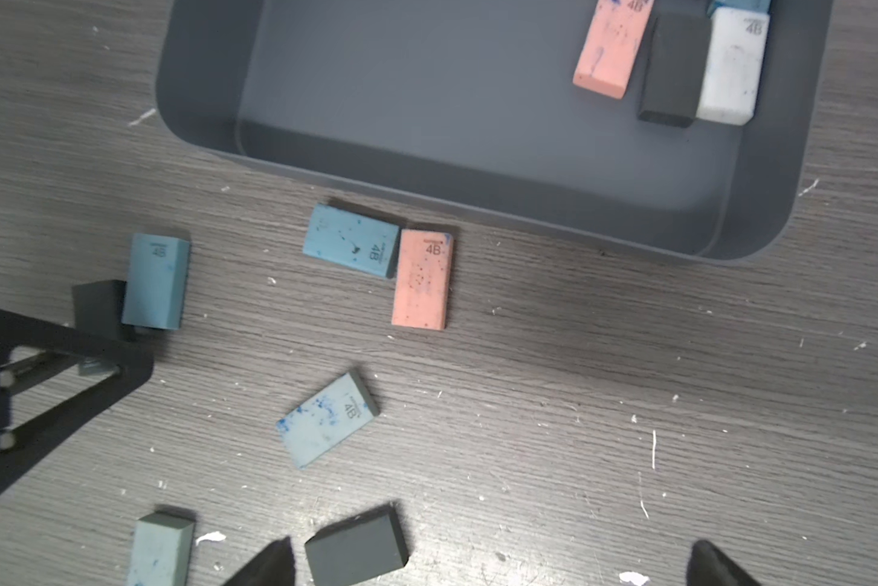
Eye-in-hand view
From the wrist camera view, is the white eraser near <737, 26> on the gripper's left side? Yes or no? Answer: No
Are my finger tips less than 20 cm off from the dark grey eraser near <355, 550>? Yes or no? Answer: Yes
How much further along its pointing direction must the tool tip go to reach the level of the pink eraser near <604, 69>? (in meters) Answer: Approx. 0.155 m
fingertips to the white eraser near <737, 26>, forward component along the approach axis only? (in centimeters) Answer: Approx. 16.2 cm
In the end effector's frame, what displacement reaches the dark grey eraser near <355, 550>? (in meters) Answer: Left: 0.069 m, down: 0.085 m, forward: 0.064 m
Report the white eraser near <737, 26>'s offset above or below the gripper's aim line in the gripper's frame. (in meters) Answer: Up: 0.120 m
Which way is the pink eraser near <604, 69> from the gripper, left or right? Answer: Right
